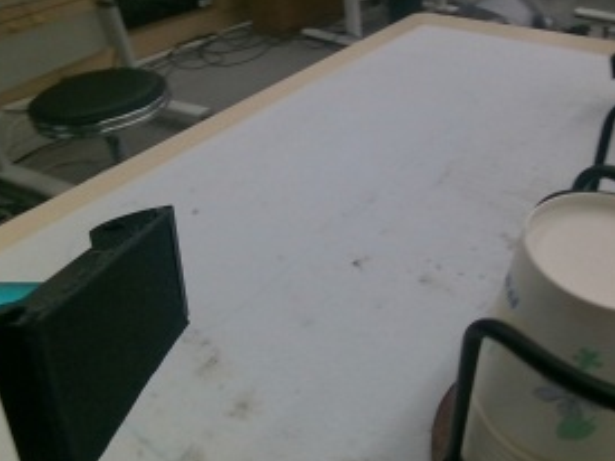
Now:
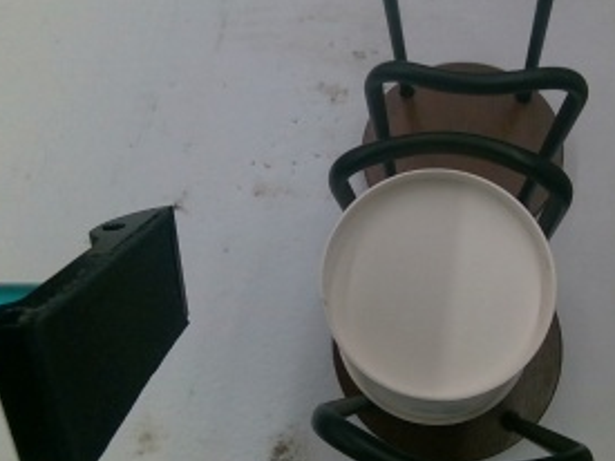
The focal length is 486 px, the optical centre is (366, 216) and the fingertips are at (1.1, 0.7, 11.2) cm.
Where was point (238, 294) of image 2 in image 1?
[372, 340]
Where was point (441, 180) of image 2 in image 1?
[603, 204]
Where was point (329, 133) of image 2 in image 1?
[498, 266]
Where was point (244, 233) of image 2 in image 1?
[399, 302]
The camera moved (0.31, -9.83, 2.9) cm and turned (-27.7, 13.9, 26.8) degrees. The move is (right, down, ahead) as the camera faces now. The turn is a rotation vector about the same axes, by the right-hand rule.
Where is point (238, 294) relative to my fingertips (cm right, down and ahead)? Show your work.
Match in image 1: (372, 340)
Lens distortion: small
Corrected for the turn = (372, 340) rotated by (27.7, -13.9, -26.8) degrees = (255, 120)
Parallax in y = 120 - 294 = -174 px
Pixels from centre = 120 - 216 = -96 px
Depth = (focal length * move down - pixels from centre * move ahead) / parallax = (486 * (-9.83) - (-96) * 2.9) / (-174) = (-4777.38 - (-278.4)) / (-174) = -4498.98 / (-174) = 25.9 cm
Right of the camera = (x - centre x) * depth / focal length = (238 - 366) * 25.9 / 486 = -6.8 cm
Down from the camera = (y - centre y) * depth / focal length = (294 - 216) * 25.9 / 486 = 4.2 cm
Offset = (right, down, depth) - fingertips = (-6.8, 4.2, 25.9) - (1.1, 0.7, 11.2) = (-7.9, 3.5, 14.7) cm
Between the fingers? no
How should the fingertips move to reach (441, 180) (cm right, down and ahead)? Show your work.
Match in image 1: (603, 204)
Lens distortion: small
Corrected for the turn = (603, 204) rotated by (27.7, -13.9, -26.8) degrees = (411, -131)
Parallax in y = -131 - 180 = -311 px
Pixels from centre = -131 - 216 = -347 px
Depth = (focal length * move down - pixels from centre * move ahead) / parallax = (486 * (-9.83) - (-347) * 2.9) / (-311) = (-4777.38 - (-1006.3)) / (-311) = -3771.08 / (-311) = 12.1 cm
Right of the camera = (x - centre x) * depth / focal length = (441 - 366) * 12.1 / 486 = 1.9 cm
Down from the camera = (y - centre y) * depth / focal length = (180 - 216) * 12.1 / 486 = -0.9 cm
Offset = (right, down, depth) - fingertips = (1.9, -0.9, 12.1) - (1.1, 0.7, 11.2) = (0.8, -1.6, 0.9) cm
Between the fingers? maybe
